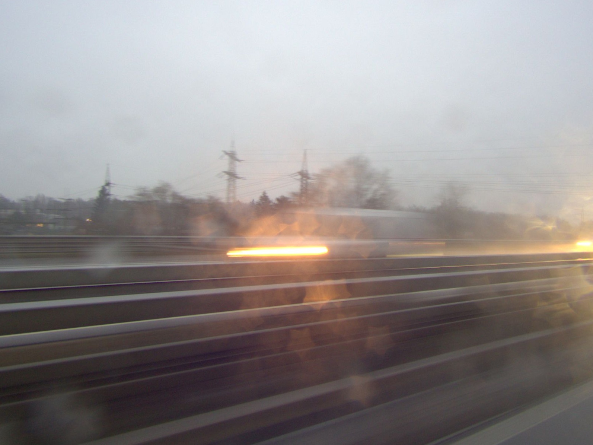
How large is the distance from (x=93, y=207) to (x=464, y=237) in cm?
2574

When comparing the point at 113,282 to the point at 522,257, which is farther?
the point at 522,257

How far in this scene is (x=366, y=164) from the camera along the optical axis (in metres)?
50.1

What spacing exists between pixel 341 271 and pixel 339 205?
41.7 meters

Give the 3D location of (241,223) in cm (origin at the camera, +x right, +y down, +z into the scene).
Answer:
(-331, 9, 2196)

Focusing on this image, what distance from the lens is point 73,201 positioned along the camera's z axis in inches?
679

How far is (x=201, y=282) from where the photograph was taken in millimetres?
4274

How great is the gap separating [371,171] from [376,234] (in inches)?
1565

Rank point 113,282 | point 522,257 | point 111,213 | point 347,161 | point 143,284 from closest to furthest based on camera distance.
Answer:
point 113,282 → point 143,284 → point 522,257 → point 111,213 → point 347,161

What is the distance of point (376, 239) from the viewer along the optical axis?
9087 mm

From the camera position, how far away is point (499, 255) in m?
7.02

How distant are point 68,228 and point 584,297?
18.9 meters

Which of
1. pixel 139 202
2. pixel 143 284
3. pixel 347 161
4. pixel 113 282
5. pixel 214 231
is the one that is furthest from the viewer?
pixel 139 202

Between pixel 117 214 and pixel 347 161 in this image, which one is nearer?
pixel 117 214

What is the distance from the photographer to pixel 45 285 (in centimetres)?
320

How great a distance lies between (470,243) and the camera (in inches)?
1323

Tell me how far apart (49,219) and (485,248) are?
223 ft

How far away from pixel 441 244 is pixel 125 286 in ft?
29.0

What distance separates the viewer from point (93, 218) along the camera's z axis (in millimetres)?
17269

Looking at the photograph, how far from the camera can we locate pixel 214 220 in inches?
838

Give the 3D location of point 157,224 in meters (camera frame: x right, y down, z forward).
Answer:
(-7.25, 0.10, 18.87)

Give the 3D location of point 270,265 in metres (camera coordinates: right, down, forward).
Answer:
(-0.31, 0.50, 4.41)

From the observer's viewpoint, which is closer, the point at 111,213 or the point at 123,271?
the point at 123,271
